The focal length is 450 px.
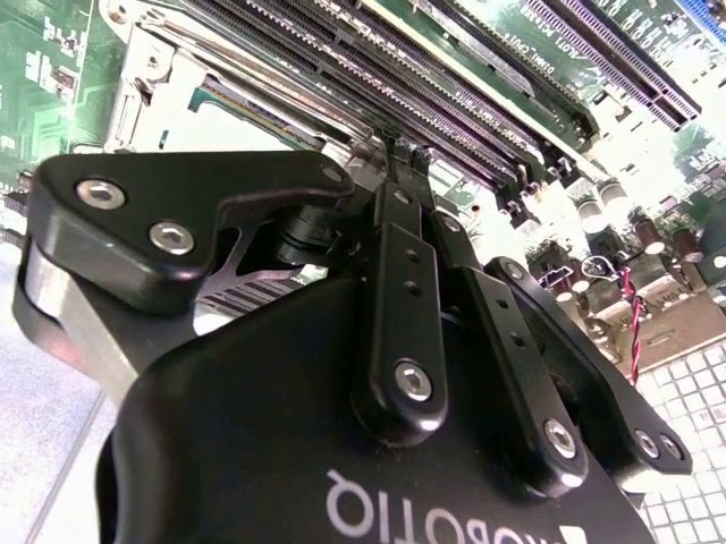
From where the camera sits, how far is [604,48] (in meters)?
0.112

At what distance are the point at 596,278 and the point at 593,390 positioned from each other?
9.8 centimetres

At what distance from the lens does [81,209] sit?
7.0 cm

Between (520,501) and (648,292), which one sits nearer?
(520,501)

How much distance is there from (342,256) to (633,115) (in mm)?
97

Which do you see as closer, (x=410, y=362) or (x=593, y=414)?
(x=410, y=362)

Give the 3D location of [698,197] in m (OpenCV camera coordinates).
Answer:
(0.118, -0.025, 0.155)

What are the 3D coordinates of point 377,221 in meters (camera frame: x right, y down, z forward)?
(0.004, -0.012, 0.112)

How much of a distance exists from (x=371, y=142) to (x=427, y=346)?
8.6 cm

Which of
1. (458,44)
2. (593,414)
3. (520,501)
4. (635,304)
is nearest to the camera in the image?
(520,501)

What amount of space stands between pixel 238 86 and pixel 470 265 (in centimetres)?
8.5

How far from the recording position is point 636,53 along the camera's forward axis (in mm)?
112

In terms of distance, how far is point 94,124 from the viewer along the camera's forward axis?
0.148 metres

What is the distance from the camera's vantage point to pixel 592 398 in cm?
10.2

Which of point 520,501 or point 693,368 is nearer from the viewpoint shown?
point 520,501

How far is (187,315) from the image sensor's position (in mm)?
80

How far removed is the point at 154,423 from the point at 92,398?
14.6 cm

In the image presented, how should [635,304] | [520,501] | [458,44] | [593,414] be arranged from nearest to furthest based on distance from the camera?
[520,501]
[593,414]
[458,44]
[635,304]

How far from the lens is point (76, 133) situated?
0.151 meters

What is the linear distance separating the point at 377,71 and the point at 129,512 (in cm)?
11.9

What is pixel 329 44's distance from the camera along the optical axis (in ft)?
0.403

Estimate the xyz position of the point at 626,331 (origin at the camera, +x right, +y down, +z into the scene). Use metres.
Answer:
(0.110, 0.025, 0.184)

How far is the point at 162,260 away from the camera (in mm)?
71
